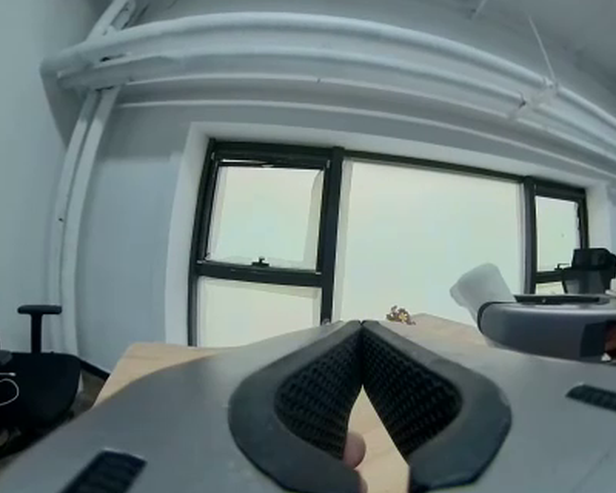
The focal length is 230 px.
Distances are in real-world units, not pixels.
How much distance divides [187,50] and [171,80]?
35.0cm

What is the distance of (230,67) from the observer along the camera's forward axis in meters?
0.989

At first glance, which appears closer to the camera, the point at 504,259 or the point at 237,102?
the point at 237,102

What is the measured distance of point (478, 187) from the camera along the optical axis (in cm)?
144.7

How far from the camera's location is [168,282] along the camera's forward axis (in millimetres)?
1317

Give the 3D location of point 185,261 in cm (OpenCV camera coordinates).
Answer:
(-79.5, 10.7, 148.4)

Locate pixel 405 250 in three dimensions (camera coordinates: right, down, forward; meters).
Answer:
(0.663, 0.038, 1.498)

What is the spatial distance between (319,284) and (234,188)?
0.870 m

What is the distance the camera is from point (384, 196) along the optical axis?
1.509m

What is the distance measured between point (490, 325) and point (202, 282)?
1.732m

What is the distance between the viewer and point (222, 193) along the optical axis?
1.600 meters

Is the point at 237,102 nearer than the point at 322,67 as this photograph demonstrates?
No

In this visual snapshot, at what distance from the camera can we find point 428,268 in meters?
1.486

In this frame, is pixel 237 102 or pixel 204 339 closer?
pixel 237 102

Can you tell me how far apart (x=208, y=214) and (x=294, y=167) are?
674mm

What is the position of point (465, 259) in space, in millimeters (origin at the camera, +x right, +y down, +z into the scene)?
(1143, 127, 1464)

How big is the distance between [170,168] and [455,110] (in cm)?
179.0

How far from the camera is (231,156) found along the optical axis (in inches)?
60.91

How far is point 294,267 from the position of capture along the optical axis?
5.092 ft

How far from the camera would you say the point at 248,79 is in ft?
3.778

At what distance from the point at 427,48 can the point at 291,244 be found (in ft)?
4.398
